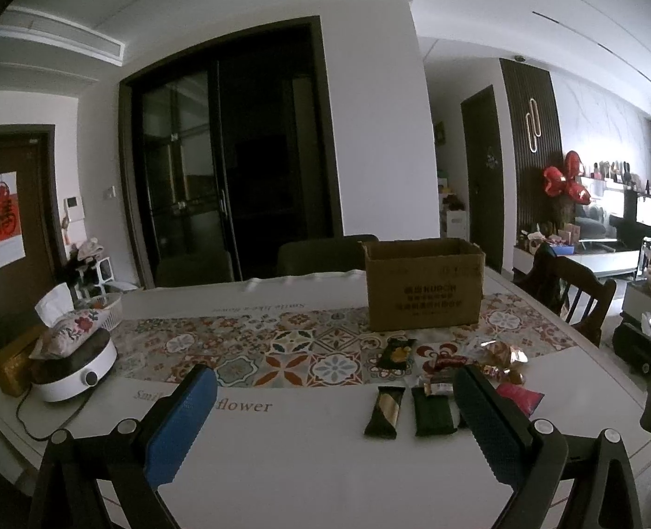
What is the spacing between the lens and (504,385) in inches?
12.38

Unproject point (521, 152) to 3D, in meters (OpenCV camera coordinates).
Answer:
(1.842, -1.110, 2.102)

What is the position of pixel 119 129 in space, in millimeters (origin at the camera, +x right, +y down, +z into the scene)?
(-1531, -1036, 1548)

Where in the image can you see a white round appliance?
(79, 375)

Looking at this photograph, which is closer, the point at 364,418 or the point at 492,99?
the point at 364,418

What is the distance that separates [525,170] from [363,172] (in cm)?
181.0

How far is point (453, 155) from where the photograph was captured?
368.2 centimetres

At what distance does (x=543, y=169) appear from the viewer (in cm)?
210.2

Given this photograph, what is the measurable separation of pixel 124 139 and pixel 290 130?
1.26 meters

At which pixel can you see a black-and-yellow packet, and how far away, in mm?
(397,353), 454 mm

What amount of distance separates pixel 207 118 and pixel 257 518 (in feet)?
6.72

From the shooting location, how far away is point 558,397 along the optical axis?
276 millimetres

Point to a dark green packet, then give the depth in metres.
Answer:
(434, 411), 0.312 metres

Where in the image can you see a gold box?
(10, 364)

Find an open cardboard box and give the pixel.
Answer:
[425,285]

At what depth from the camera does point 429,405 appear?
324 millimetres

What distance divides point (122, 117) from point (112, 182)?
0.50 meters

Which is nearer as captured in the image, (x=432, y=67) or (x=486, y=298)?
(x=486, y=298)

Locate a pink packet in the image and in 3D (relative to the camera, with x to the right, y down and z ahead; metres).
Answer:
[520,396], at (0.251, 0.166, 0.277)

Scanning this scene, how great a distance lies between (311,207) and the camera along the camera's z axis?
5.875 feet

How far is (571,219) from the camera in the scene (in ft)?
6.75

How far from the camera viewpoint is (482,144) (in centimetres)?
280.3

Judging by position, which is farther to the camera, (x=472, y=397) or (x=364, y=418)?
(x=364, y=418)
